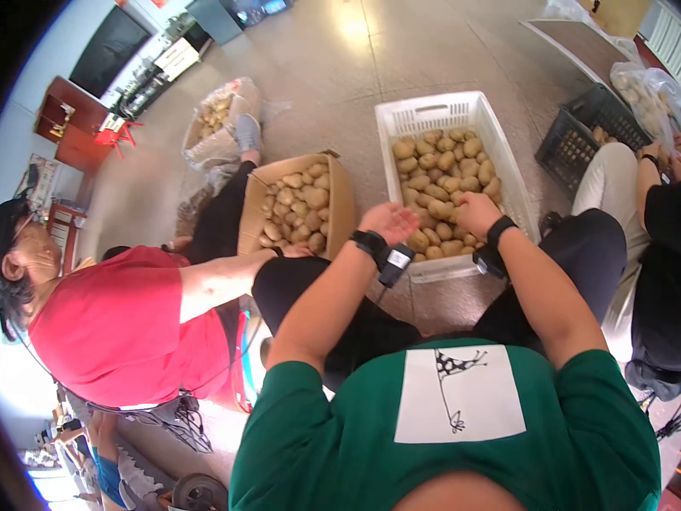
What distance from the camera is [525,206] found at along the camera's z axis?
46.1 centimetres

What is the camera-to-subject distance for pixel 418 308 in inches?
29.24

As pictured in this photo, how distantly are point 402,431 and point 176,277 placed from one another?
0.441 m

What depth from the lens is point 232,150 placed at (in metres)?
1.100

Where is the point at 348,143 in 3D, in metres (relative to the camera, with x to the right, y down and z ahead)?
(0.023, -0.443, 0.970)

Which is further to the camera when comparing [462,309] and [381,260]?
[462,309]

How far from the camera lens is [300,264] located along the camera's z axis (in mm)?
482

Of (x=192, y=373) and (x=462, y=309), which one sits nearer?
(x=192, y=373)

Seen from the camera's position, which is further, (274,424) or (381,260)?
(381,260)

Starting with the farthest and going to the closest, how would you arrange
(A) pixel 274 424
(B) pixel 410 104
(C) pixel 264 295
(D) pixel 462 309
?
(D) pixel 462 309
(B) pixel 410 104
(C) pixel 264 295
(A) pixel 274 424

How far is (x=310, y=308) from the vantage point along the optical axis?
358 millimetres

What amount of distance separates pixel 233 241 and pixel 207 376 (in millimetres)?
413

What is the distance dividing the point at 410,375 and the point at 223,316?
1.601 ft

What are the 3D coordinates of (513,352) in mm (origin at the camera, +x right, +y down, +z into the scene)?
(199, 113, 241)

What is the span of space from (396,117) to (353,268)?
1.692 ft

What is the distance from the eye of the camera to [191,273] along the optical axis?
44.5 centimetres

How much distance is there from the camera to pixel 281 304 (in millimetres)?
469

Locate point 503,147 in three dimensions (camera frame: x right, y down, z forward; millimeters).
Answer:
(381, -266, 499)

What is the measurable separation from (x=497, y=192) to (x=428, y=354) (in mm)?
513

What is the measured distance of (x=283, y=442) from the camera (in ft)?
0.638

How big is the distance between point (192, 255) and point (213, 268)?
32.8 centimetres

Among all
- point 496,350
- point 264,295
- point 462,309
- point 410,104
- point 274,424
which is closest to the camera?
point 274,424

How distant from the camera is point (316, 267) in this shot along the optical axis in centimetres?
49.0
